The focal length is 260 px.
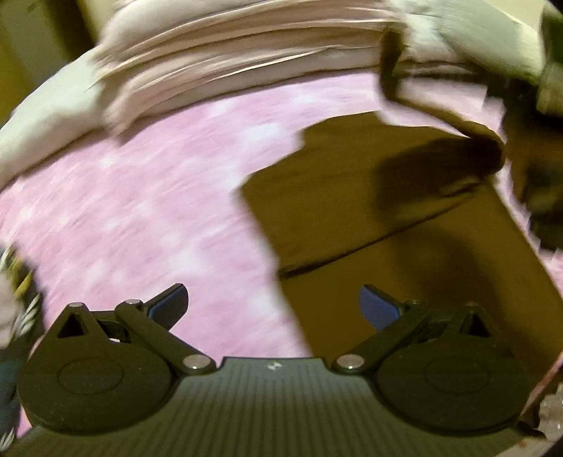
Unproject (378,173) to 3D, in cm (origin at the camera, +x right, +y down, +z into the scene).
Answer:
(16.5, -8.1, 38.8)

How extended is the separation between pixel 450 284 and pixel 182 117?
0.585 m

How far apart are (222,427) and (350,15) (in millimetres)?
676

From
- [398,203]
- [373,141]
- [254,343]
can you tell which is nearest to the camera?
[254,343]

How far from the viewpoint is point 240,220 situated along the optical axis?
1.213 ft

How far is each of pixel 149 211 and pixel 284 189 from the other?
0.727 feet

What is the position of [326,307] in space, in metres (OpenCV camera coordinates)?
(0.059, 0.097, 0.289)

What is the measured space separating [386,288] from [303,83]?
1.607 ft

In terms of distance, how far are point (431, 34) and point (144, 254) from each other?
0.969 meters

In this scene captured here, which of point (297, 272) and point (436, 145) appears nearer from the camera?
point (297, 272)

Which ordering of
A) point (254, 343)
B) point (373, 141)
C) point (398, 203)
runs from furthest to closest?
point (373, 141) → point (398, 203) → point (254, 343)

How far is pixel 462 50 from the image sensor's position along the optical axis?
0.567m

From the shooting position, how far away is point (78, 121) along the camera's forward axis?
18.00 inches

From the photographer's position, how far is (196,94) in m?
0.512

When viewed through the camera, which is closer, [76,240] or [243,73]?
[76,240]

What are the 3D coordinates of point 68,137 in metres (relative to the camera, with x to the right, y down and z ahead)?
(-0.525, -0.220, 0.486)

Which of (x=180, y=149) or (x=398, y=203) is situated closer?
(x=398, y=203)

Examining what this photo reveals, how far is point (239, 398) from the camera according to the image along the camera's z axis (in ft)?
0.160

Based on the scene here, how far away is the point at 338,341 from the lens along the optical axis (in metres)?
0.266

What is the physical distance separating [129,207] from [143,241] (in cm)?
8.4

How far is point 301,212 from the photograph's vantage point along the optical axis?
35.9cm

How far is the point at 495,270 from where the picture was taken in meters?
0.279

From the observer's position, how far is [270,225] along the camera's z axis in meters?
0.351
